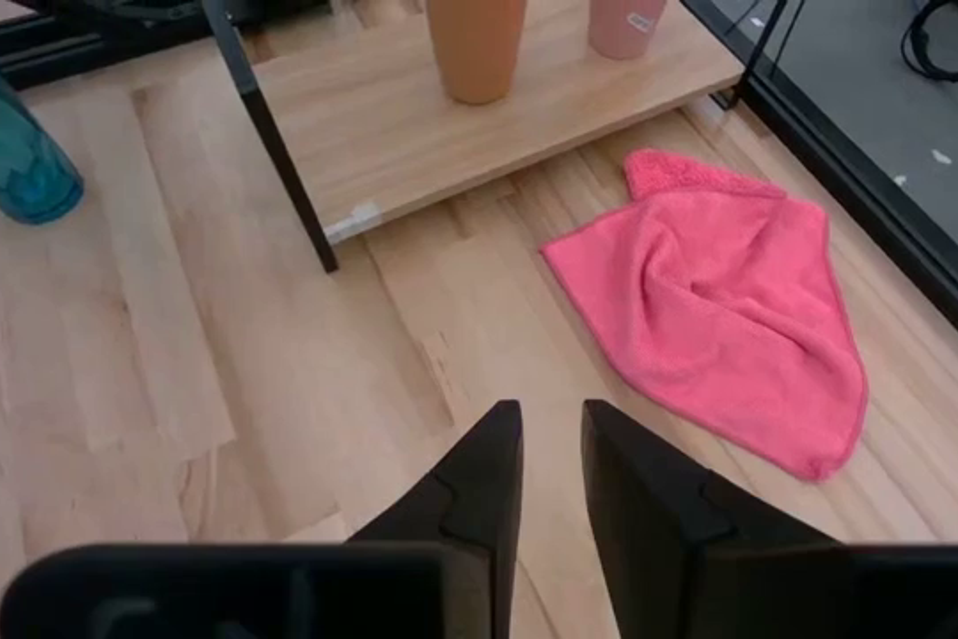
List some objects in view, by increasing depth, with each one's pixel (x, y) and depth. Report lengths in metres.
1. pink cloth: [714, 293]; 0.442 m
2. wooden shelf: [373, 135]; 0.465 m

